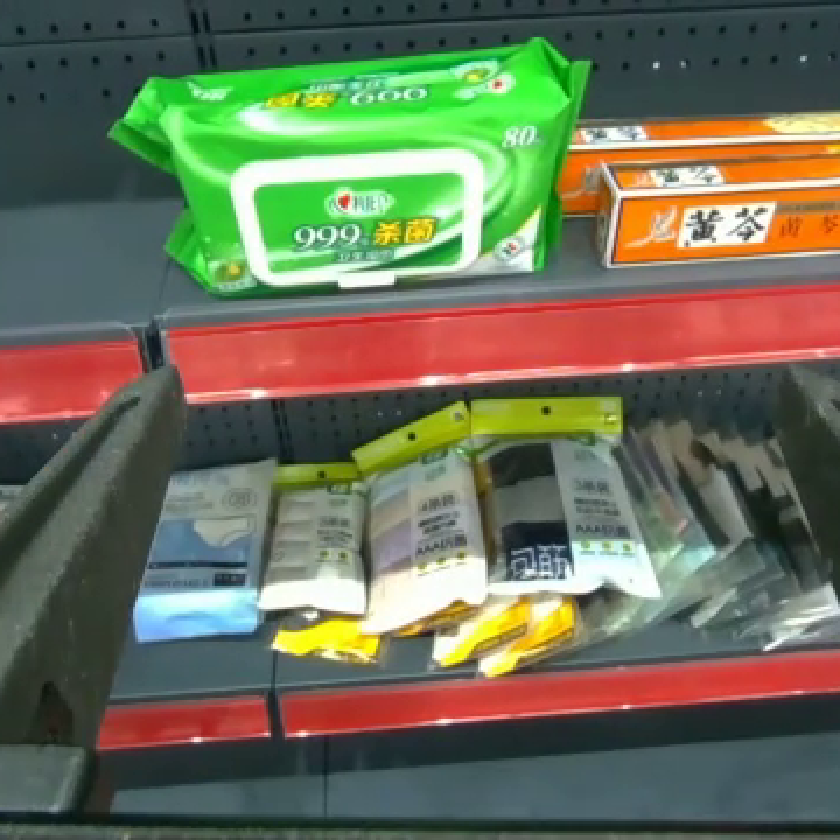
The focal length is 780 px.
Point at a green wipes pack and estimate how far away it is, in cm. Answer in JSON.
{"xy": [362, 166], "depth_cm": 34.1}
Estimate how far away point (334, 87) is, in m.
0.359
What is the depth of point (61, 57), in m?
0.580
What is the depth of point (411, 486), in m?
0.754
